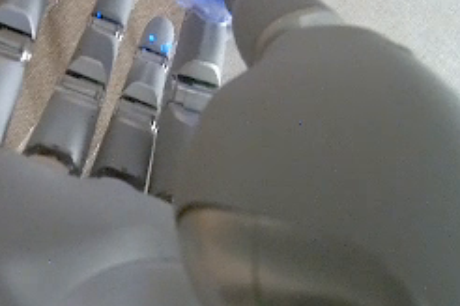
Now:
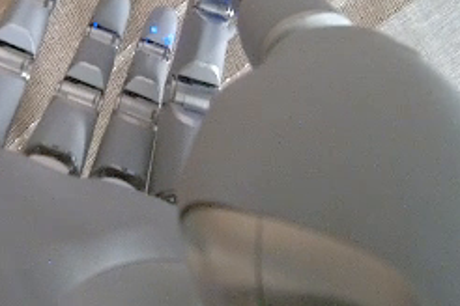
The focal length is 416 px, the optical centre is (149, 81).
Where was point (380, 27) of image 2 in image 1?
hidden
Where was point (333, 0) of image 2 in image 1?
hidden
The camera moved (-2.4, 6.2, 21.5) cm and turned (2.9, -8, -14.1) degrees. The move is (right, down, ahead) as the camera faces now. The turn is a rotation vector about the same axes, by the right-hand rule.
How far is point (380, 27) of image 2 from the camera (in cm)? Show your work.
Same point in image 1: hidden, so can't triangulate
Depth ≈ 54.7 cm
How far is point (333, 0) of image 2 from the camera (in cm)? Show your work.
Same point in image 1: hidden, so can't triangulate
Depth ≈ 55.0 cm
